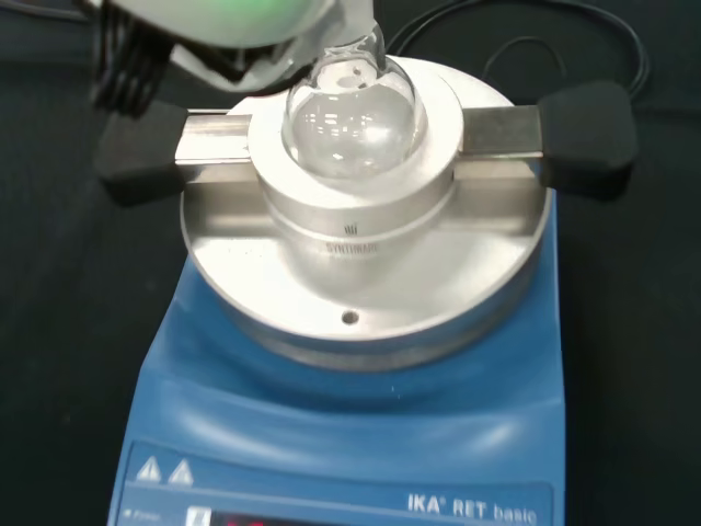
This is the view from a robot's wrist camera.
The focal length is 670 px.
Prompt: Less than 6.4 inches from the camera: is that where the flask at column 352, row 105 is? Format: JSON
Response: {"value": false}

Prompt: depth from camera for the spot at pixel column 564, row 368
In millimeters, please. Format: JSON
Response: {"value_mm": 306}

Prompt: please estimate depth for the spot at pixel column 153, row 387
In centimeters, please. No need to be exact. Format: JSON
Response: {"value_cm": 27}

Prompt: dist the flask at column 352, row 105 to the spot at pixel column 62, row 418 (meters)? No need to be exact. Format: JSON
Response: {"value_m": 0.20}

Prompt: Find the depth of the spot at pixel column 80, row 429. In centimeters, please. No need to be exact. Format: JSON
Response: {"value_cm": 31}

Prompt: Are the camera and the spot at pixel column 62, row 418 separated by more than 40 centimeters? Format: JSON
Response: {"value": false}

